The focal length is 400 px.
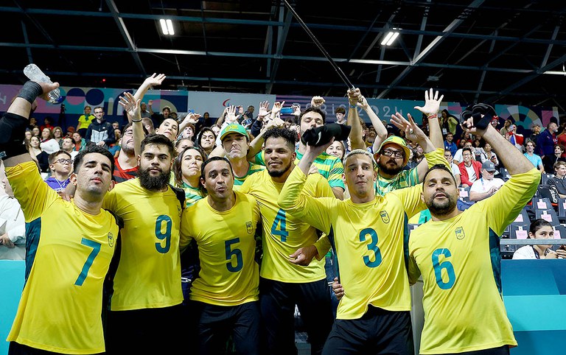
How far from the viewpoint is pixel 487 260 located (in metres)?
2.93

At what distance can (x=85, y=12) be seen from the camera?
42.2ft

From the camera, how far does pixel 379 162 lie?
4.39 meters

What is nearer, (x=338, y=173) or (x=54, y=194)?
(x=54, y=194)

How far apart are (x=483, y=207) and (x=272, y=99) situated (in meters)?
11.7

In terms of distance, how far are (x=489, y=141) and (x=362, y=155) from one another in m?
0.94

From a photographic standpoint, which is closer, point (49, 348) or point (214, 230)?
point (49, 348)

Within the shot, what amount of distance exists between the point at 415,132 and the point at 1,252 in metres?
4.49

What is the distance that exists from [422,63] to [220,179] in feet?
49.8

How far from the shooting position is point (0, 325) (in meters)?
3.80

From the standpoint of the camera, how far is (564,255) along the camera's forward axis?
16.8 ft

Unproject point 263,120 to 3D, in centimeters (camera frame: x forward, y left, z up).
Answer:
(625, 30, 89)

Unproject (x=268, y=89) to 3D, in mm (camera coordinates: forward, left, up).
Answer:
(19391, 695, 4261)

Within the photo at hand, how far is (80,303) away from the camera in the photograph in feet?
9.11

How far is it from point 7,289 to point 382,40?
1474cm

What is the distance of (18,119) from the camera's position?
279 cm

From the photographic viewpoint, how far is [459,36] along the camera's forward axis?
47.1 feet

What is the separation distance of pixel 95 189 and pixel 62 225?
0.34 meters

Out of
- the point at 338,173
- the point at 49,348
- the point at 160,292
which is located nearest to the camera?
the point at 49,348

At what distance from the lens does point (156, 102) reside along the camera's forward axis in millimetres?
13617

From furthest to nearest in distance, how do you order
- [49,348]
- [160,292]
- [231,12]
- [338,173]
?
1. [231,12]
2. [338,173]
3. [160,292]
4. [49,348]

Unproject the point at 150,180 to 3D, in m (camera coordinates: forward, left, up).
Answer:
(3.46, 1.14, -0.03)

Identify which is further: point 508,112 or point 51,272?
point 508,112
